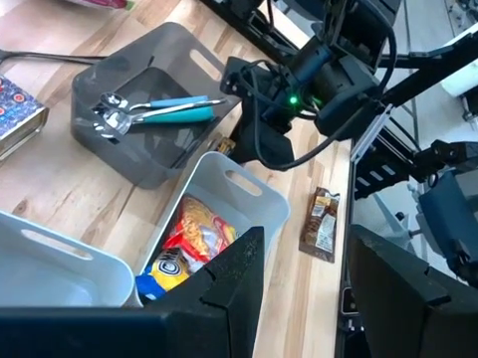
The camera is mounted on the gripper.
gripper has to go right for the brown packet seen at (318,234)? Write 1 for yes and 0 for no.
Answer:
1
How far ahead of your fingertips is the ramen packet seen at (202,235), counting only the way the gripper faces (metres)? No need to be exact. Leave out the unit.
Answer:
0.18
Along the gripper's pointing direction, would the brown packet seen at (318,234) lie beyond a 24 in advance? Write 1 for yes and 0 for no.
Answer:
0
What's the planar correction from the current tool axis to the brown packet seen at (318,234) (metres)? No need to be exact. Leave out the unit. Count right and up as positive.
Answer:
(0.06, -0.21)
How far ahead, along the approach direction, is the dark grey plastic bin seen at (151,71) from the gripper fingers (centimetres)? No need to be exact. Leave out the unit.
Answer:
40
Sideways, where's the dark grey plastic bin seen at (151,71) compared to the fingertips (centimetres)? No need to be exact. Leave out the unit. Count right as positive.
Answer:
-19
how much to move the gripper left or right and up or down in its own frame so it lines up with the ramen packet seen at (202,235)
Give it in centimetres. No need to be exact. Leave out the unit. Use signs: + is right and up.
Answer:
(-8, -10)
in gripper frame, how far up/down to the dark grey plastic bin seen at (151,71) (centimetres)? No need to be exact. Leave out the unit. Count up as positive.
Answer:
5
